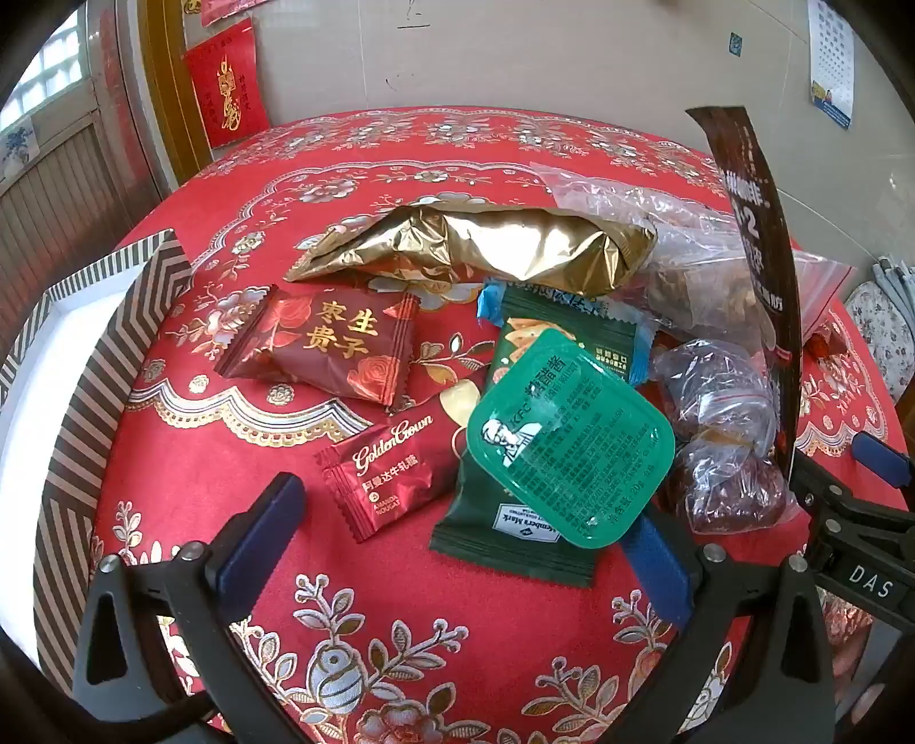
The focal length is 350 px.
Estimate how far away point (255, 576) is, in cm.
6.9
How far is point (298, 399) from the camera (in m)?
0.13
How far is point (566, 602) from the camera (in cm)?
9.0
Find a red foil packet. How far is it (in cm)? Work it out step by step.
Pixel: (401, 463)
Edges: (399, 413), (440, 495)
Size in pixels = √((440 - 399)² + (495 - 413)²) = 92 px
Real size ≈ 3.0 cm
Distance from the camera = focal length × real size / size in pixels = 350 × 3.0 / 92 = 11.4 cm
